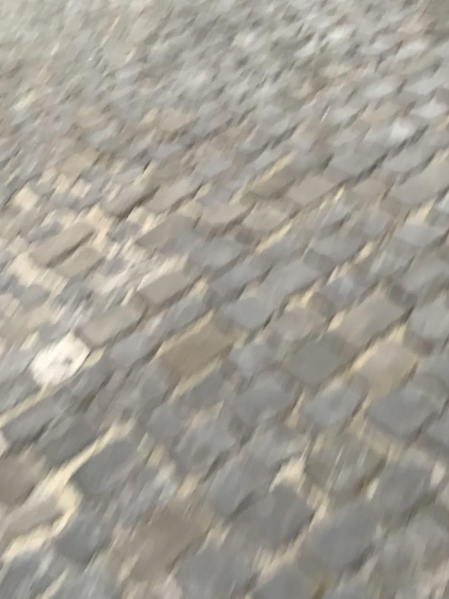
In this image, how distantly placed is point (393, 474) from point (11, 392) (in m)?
0.99

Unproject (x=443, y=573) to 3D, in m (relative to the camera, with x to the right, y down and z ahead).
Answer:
(0.37, 0.46, 1.54)

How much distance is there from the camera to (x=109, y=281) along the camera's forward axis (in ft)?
8.13

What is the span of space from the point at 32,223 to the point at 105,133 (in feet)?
1.88

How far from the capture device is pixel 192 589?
1.63 meters

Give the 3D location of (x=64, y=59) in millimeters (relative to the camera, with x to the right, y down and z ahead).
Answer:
(-761, -1140, 4101)

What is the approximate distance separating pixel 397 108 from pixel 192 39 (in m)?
1.34

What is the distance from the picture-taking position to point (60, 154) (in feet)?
10.6

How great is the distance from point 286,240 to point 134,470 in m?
0.81

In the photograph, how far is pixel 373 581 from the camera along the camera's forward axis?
1.56 m

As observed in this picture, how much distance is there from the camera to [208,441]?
1.91 metres

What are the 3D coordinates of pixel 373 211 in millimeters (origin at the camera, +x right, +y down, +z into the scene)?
(404, -239, 2400)

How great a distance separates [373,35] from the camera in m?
3.33

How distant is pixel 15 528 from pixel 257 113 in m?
1.74

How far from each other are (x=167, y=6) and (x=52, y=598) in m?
3.33

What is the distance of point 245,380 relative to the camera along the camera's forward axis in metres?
2.02

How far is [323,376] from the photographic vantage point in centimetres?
197

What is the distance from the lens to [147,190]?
283 centimetres
